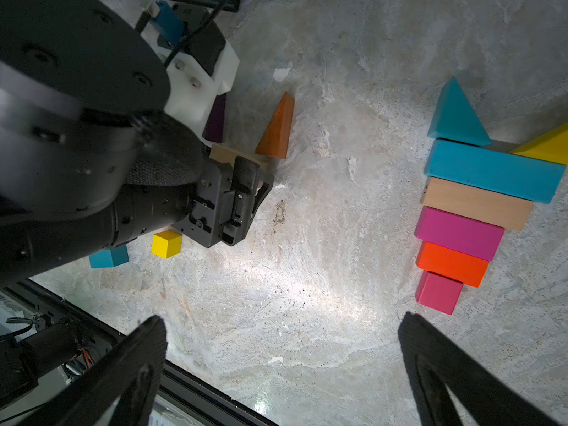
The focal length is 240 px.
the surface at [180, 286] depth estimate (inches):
12.6
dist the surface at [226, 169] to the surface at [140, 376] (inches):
5.4
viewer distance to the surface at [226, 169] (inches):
7.4
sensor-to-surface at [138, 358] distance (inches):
3.1
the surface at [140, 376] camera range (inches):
3.3
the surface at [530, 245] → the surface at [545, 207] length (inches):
1.3
